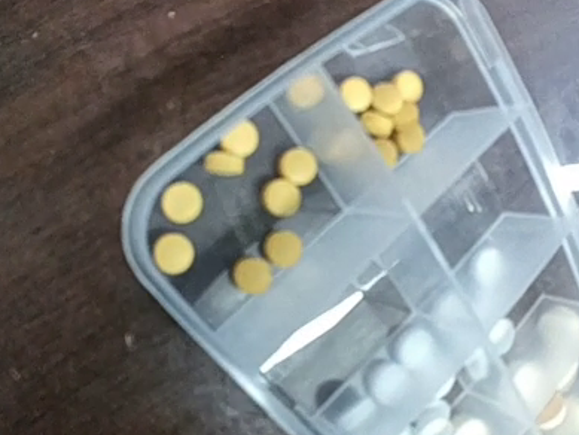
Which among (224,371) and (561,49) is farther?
(561,49)

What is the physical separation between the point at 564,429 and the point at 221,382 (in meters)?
0.086

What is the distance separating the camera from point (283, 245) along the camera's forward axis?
7.9 centimetres

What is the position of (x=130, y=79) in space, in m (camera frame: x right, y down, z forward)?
(-0.024, -0.021, 0.071)

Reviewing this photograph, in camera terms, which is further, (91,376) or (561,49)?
(561,49)

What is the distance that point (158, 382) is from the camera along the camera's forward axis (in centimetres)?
7.4

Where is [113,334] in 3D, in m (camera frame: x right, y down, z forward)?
(-0.027, 0.017, 0.071)

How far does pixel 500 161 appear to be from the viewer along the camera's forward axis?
0.094m

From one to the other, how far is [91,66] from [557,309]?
0.104 metres

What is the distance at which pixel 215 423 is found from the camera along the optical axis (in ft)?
0.256

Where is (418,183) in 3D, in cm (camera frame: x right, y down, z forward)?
(2.2, -0.6, 8.3)

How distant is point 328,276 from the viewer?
7.6 centimetres

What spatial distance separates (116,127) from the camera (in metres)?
0.070

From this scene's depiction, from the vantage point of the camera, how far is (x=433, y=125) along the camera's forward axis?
3.47 inches

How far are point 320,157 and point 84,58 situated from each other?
0.040 meters

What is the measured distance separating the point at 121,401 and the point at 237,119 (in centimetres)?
4.7

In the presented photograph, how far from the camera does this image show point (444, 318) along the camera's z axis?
0.269 feet

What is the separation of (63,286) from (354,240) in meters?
0.045

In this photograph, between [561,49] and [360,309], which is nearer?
[360,309]

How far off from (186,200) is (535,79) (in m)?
0.082

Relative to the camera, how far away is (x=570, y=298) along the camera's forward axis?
10.0cm
